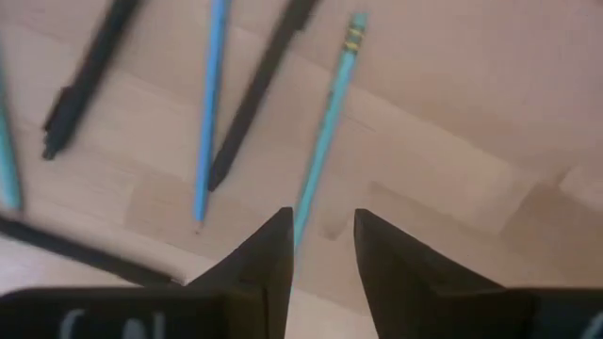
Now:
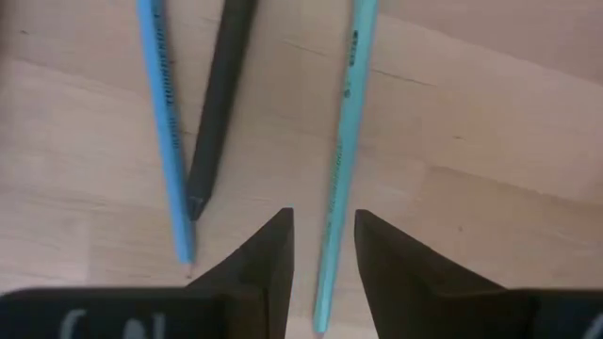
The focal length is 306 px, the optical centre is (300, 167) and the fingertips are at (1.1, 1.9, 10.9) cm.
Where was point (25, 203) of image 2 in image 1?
[96, 161]
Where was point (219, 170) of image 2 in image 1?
[234, 160]
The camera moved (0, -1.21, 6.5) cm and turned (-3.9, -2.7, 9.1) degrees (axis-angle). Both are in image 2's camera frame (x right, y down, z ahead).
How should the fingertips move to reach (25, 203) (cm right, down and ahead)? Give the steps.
Same point in image 1: (96, 161)
Lens distortion: small
With the camera's turn undone = (96, 161) rotated by (3.9, 2.7, -9.1) degrees = (116, 171)
Disparity in x = 116 - 25 = 91 px
Pixels from centre = 116 - 300 = -184 px
Depth = (focal length * move right - pixels from centre * move ahead) / disparity = (306 * 0 - (-184) * 6.5) / 91 = (0 - (-1196)) / 91 = 1196 / 91 = 13.1 cm
Right of the camera = (x - centre x) * depth / focal length = (25 - 300) * 13.1 / 306 = -11.8 cm
Down from the camera = (y - centre y) * depth / focal length = (203 - 167) * 13.1 / 306 = 1.5 cm
From the fingertips = (right, down, depth) - fingertips = (-11.8, 1.5, 13.1) - (1.1, 1.9, 10.9) = (-12.9, -0.4, 2.2) cm
Between the fingers? no
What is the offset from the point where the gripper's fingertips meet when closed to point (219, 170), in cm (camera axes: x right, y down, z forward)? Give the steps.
Same point in image 1: (234, 160)
Lens distortion: small
With the camera's turn undone = (234, 160) rotated by (3.9, 2.7, -9.1) degrees = (247, 149)
Disparity in x = 247 - 219 = 28 px
Pixels from centre = 247 - 300 = -53 px
Depth = (focal length * move right - pixels from centre * move ahead) / disparity = (306 * 0 - (-53) * 6.5) / 28 = (0 - (-344.5)) / 28 = 344.5 / 28 = 12.3 cm
Right of the camera = (x - centre x) * depth / focal length = (219 - 300) * 12.3 / 306 = -3.3 cm
Down from the camera = (y - centre y) * depth / focal length = (170 - 167) * 12.3 / 306 = 0.1 cm
From the fingertips = (right, down, depth) - fingertips = (-3.3, 0.1, 12.3) - (1.1, 1.9, 10.9) = (-4.4, -1.8, 1.4) cm
Between the fingers? no
